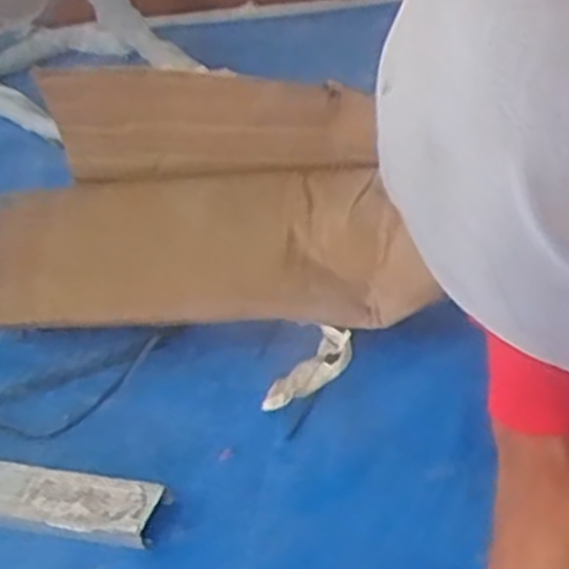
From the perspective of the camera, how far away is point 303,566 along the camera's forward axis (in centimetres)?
60.8

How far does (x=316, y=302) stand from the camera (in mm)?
778

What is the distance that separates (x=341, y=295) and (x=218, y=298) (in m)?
0.108

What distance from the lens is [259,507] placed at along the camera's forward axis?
2.185 ft

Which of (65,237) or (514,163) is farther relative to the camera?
(65,237)

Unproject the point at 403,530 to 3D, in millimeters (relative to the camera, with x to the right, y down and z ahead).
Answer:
(86, 179, 618)

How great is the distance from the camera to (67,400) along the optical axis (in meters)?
0.805

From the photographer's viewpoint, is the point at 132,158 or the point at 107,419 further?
the point at 132,158

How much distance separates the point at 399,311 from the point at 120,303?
0.254 meters

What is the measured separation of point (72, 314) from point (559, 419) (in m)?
0.511

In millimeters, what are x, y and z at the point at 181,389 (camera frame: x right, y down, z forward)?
(-92, 96, 804)

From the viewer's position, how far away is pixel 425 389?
28.78 inches

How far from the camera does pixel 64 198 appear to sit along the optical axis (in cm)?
94.4

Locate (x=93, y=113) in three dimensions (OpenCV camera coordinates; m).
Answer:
(-0.191, -0.170, 0.958)

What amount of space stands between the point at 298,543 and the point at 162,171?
481mm

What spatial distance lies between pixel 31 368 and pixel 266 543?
34.6 centimetres

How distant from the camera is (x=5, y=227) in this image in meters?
0.903

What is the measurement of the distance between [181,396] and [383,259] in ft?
0.719

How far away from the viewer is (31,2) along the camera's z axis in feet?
3.899

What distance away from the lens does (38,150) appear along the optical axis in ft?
4.106

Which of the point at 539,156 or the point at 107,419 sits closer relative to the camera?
the point at 539,156

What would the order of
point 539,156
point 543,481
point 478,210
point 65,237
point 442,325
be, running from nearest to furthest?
point 539,156 < point 478,210 < point 543,481 < point 442,325 < point 65,237

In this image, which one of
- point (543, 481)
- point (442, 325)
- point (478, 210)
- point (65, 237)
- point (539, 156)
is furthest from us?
point (65, 237)
